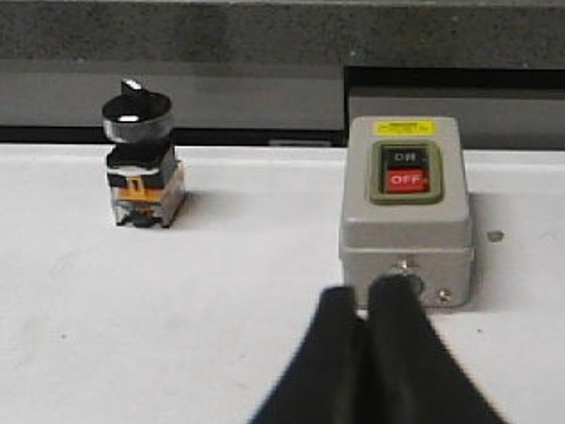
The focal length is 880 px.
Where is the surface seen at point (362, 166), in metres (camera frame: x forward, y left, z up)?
(0.418, -0.038, 0.021)

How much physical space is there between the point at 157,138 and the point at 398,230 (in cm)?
14.1

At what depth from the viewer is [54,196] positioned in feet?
1.673

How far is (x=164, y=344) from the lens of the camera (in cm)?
39.8

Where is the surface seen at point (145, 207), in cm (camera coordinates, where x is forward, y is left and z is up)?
(46.7, 7.1, 0.3)

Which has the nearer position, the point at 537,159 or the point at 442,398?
the point at 442,398

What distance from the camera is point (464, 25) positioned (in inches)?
18.71

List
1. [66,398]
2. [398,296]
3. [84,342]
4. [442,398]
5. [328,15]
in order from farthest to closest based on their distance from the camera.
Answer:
[328,15]
[84,342]
[66,398]
[398,296]
[442,398]

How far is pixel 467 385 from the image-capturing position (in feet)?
0.287

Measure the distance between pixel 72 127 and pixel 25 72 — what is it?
0.045m

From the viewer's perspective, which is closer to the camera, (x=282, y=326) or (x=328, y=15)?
(x=282, y=326)

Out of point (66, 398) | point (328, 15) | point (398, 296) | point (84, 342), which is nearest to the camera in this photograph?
point (398, 296)

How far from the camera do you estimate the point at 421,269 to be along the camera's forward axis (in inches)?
15.28

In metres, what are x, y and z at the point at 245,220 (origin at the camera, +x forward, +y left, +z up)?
(0.477, 0.020, -0.004)

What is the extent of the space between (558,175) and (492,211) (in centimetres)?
5.6

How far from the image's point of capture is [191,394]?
14.66 inches

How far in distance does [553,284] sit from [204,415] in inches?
6.78

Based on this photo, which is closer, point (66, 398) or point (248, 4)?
point (66, 398)

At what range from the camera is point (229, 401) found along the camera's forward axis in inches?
14.45

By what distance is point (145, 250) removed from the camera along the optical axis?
0.459 meters

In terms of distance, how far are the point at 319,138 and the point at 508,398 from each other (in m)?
0.235

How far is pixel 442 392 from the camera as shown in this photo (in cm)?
8.6

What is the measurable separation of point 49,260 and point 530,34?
0.922ft
